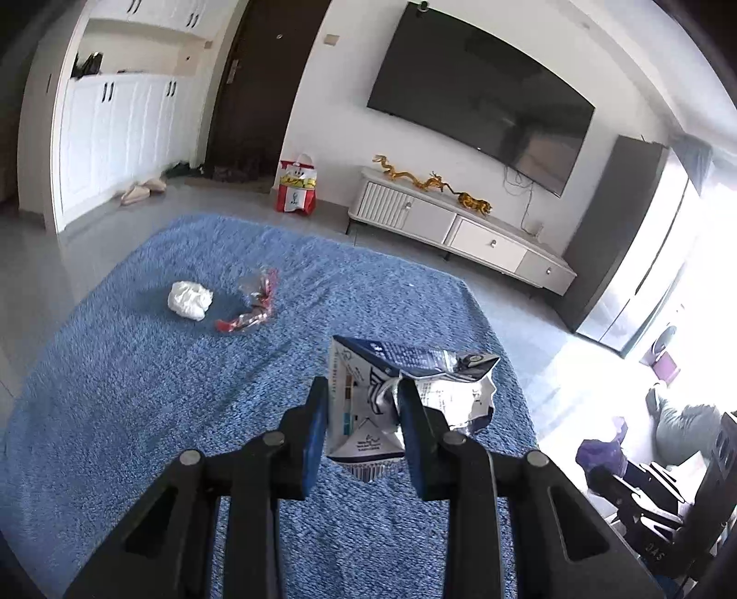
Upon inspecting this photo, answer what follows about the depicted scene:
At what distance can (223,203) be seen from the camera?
164.2 centimetres

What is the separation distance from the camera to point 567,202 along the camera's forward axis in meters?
1.742

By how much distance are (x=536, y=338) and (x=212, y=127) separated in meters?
3.233

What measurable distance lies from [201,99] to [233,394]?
9.184 ft

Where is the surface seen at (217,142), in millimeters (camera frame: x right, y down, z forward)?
(-1429, -1634, 2119)

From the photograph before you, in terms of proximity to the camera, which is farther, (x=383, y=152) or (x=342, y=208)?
(x=342, y=208)

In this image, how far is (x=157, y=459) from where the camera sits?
0.509ft

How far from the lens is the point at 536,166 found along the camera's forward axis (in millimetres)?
1578

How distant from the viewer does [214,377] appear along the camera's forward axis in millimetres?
234

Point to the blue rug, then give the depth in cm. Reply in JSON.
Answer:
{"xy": [137, 391], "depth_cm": 18.9}

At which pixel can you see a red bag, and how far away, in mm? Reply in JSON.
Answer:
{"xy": [296, 187], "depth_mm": 1636}

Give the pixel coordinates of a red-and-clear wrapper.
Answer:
[262,308]

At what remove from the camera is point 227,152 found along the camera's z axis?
86.30 inches

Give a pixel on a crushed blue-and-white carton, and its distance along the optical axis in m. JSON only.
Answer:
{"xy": [359, 407], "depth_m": 0.113}

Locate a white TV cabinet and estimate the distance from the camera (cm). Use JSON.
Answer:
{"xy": [461, 225], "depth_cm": 166.6}

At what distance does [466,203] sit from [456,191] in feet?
0.476

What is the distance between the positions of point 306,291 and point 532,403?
1.133 m

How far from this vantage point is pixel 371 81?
1372 mm

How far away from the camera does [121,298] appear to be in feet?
0.838

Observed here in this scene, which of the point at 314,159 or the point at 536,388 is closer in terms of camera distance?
the point at 536,388

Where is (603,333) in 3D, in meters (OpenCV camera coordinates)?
(1.998, 0.190, 1.744)

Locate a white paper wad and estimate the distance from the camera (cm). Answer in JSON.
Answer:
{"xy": [190, 300], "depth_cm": 26.2}

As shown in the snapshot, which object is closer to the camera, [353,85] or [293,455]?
[293,455]
